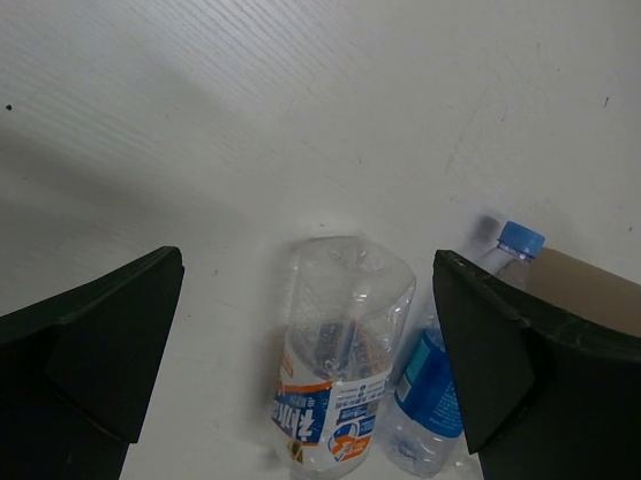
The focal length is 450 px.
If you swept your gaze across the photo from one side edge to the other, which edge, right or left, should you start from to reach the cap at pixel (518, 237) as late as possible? left
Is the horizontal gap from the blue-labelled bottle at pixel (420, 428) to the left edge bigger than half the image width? yes
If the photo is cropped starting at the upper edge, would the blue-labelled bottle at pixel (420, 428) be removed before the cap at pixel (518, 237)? no
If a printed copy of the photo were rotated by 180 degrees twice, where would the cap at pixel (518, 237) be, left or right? right
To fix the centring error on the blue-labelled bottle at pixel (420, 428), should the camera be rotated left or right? right
